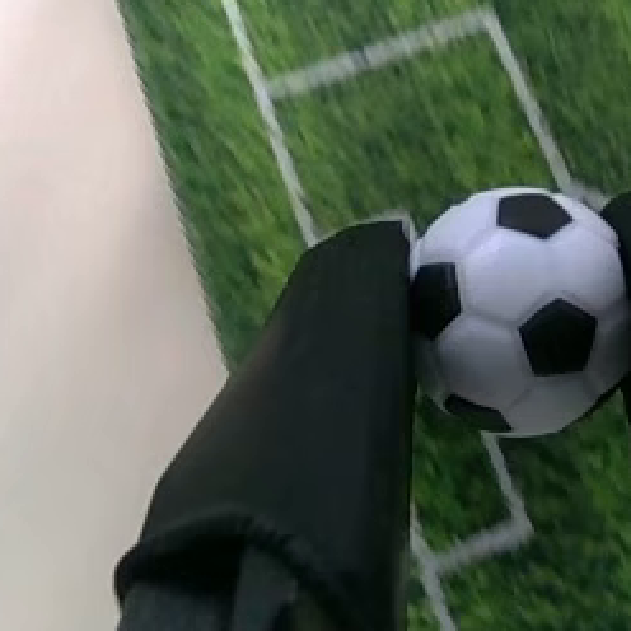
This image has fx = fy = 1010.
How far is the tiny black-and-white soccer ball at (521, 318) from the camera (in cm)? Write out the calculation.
True size: about 2.3 cm
Endpoints: (513, 190), (530, 436)
Apparent size = sqrt((530 - 513)^2 + (436 - 190)^2) = 247 px
Depth = focal length * true size / apparent size = 1010 * 2.3 / 247 = 9.4 cm
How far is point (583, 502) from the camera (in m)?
0.117
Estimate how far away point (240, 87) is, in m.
0.138
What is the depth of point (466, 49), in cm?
14.1
